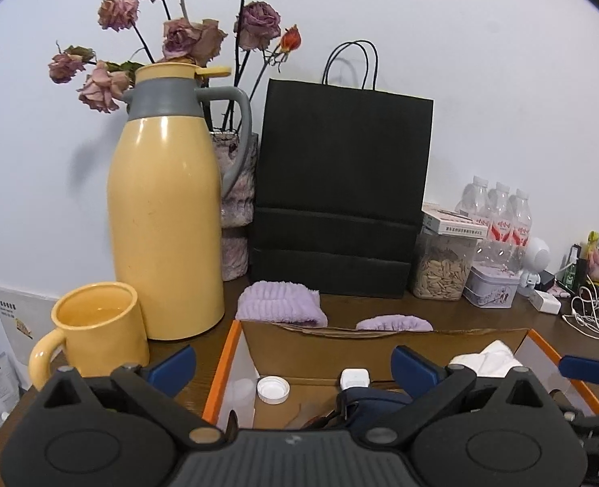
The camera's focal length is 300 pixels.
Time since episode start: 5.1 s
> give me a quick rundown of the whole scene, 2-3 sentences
A dark tabletop against a plain pale wall holds a yellow jug, a matching mug, a vase of dried-looking roses and a black paper bag. An open cardboard box with a few small items inside sits in front, with the dark gripper along the bottom of the view. Clear plastic bottles, small containers and a white cable are off to the right.
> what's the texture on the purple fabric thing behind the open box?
It has a ribbed, fuzzy-looking texture.
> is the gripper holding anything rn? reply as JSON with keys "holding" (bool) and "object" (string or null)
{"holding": false, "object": null}
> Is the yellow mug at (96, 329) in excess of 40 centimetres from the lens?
No
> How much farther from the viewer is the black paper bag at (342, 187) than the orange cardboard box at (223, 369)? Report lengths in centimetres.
25.3
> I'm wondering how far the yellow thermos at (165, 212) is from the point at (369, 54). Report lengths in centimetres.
46.0
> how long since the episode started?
5.1 s
